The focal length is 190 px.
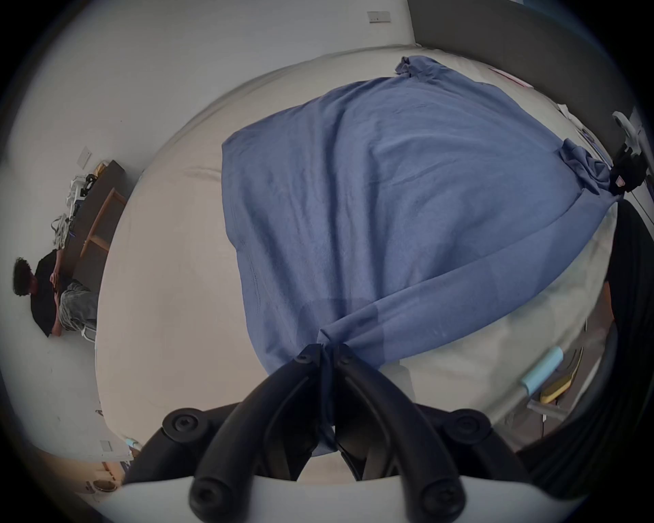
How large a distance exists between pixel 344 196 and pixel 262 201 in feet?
0.313

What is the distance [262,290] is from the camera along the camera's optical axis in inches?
6.34

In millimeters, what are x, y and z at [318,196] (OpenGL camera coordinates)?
(-9, 66, -185)

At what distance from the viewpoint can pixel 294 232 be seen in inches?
7.02

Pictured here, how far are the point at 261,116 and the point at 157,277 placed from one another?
0.416 meters

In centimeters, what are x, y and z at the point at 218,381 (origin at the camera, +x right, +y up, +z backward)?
(-10.5, -11.4, -14.4)

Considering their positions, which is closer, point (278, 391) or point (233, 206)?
point (278, 391)

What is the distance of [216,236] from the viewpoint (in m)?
0.217

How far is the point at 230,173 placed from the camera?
26.1 cm

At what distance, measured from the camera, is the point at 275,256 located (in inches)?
6.73

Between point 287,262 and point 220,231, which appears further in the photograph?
point 220,231

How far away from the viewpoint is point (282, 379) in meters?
0.071

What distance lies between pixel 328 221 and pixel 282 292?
0.242 feet

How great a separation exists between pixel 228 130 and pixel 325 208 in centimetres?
45.9

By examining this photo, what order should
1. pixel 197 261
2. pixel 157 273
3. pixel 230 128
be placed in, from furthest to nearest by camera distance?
pixel 230 128 → pixel 157 273 → pixel 197 261

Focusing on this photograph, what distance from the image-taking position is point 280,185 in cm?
21.1

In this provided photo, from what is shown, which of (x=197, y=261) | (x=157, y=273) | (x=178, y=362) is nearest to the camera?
(x=178, y=362)

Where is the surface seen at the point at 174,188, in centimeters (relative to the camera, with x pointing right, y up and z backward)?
(-36.7, 17.7, -34.7)

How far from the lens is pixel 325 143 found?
21.8 centimetres

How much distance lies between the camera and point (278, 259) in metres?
0.169

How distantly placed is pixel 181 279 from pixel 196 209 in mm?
124

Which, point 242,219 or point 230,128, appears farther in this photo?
point 230,128

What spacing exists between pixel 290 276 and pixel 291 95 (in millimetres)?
524
